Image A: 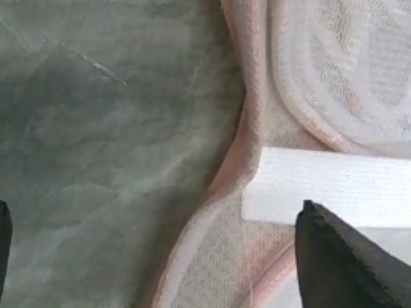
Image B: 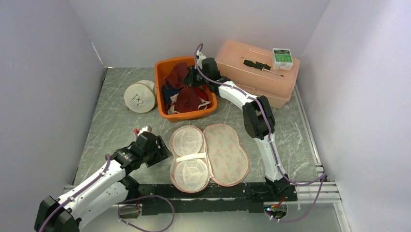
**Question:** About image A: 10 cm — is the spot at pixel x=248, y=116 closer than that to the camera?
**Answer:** No

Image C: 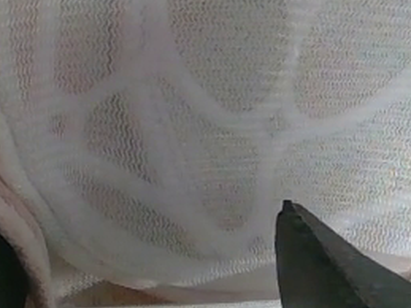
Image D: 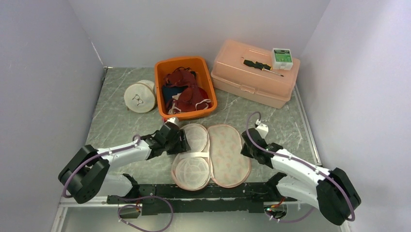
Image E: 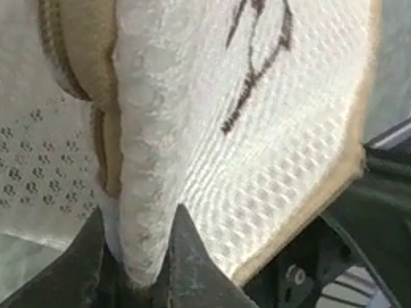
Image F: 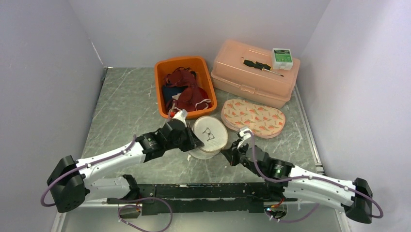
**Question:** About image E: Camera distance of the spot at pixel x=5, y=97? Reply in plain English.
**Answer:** The camera is 13 cm from the spot at pixel x=5, y=97.

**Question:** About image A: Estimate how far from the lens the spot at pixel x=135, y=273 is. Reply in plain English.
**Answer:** Approximately 21 cm.

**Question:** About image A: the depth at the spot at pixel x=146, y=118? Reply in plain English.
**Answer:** I'd estimate 19 cm.

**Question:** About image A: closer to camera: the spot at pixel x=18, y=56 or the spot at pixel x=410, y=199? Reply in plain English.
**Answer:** It's the spot at pixel x=18, y=56.

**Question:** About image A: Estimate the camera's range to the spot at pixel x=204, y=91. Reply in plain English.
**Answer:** I'd say 19 cm.

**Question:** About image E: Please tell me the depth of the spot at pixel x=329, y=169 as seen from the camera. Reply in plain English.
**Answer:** Around 20 cm.

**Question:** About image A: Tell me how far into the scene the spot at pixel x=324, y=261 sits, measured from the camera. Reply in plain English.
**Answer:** Its depth is about 12 cm.

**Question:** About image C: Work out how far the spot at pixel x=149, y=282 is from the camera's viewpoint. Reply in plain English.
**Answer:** 16 cm, roughly.

